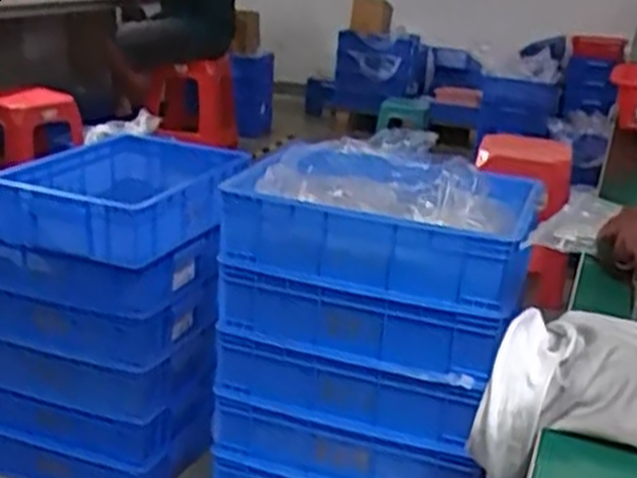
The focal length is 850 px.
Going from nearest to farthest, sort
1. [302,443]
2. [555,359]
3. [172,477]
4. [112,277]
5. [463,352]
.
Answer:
[555,359] → [463,352] → [302,443] → [112,277] → [172,477]

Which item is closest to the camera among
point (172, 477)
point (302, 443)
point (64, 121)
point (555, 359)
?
point (555, 359)

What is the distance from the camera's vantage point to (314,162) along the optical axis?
1.204 m

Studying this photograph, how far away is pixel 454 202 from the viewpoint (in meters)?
1.069

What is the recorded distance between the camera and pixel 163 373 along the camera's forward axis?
4.530ft

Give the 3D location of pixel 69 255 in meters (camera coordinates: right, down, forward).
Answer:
(-0.379, 0.025, 1.314)

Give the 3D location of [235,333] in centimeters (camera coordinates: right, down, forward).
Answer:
(-10.7, 12.2, 111.3)

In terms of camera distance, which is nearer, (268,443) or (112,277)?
(268,443)

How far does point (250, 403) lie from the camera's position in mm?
1158

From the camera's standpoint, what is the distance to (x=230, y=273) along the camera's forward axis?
109.1 centimetres

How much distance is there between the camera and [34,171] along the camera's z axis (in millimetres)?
1311

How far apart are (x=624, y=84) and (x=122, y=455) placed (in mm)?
1004

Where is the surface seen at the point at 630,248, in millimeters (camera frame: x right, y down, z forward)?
(288, 9, 778)

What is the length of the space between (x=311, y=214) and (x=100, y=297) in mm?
479

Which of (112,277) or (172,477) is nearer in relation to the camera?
(112,277)

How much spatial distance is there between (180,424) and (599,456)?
107.2 cm

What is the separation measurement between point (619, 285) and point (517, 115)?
206.6 centimetres

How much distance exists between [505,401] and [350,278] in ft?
1.565

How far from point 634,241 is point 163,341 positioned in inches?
32.12

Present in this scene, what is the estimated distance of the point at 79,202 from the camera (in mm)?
1238

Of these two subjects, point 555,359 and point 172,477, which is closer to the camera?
point 555,359

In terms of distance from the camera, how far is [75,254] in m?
1.281

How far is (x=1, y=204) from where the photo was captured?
1308 millimetres
